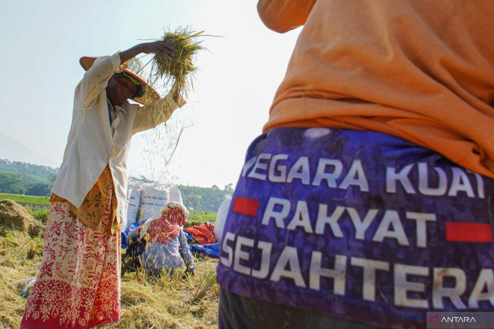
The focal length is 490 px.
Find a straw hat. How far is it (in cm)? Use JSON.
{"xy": [135, 73], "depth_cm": 277.8}
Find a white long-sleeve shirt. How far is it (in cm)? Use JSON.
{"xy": [100, 135], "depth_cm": 257.2}
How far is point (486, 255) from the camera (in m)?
1.136
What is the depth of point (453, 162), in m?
1.180
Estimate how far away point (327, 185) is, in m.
1.176
